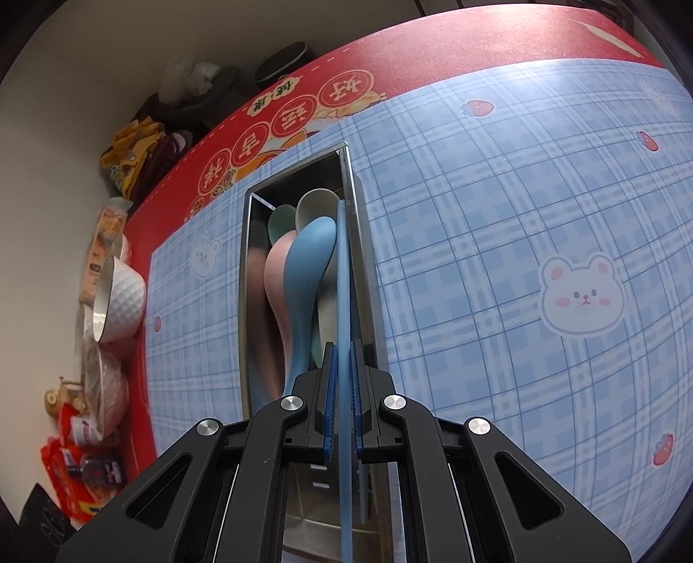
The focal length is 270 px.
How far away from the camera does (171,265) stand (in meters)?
0.326

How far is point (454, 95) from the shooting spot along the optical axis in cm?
18.2

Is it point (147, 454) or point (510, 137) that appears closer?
point (510, 137)

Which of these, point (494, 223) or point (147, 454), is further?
point (147, 454)

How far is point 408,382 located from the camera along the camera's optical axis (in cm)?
15.3

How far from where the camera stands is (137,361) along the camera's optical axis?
1.105ft

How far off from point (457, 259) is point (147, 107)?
111.8 centimetres

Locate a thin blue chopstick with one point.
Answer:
(343, 282)

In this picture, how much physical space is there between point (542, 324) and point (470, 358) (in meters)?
0.049

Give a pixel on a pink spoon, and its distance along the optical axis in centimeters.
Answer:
(275,269), 18.5 centimeters

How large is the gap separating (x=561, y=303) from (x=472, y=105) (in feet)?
0.581

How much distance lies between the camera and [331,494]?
153mm

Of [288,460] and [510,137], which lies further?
[510,137]

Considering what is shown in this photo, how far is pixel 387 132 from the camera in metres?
0.205

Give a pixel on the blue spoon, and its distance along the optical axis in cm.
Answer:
(310, 277), 15.7 cm

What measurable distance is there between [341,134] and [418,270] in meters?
0.159

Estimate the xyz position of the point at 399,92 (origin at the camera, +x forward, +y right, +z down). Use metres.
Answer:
(0.212, 0.058, -0.196)

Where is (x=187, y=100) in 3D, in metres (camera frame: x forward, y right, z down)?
(0.638, -0.529, -0.645)

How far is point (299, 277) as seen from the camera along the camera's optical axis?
159 mm

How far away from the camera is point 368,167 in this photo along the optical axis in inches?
8.07
